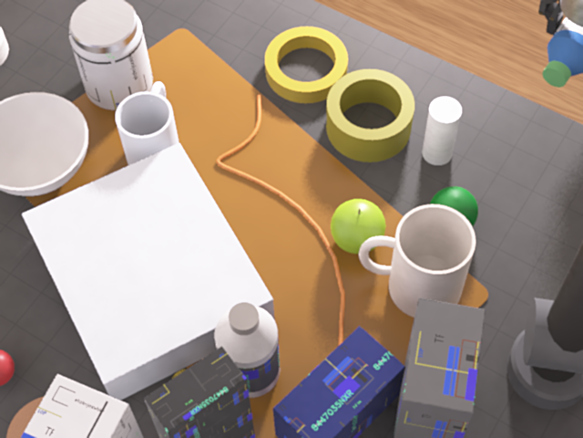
**The box @ (342, 391) and the surface at (60, 168): which one is nearer to the camera?**
The box @ (342, 391).

**In the actual world, the box @ (342, 391) is how far from the mug @ (429, 249)? [inches]**
It comes to 9.1 inches.

**I'd like the distance from the camera to the surface at (301, 236). [inches]**
Looks like 46.9 inches.

**Identify whichever of the surface at (420, 287) and the surface at (227, 120) lies farther from the camera.**
The farther one is the surface at (227, 120).

**What is the distance between the camera and the mug @ (429, 249)? [inches]**
Close to 45.7 inches.

**How far does the surface at (107, 359) lie from the point of view of this shot? [inches]**
It's 41.5 inches away.

**What distance separates the surface at (420, 287) from the surface at (227, 120)? [inches]**
Roughly 14.0 inches in a straight line.

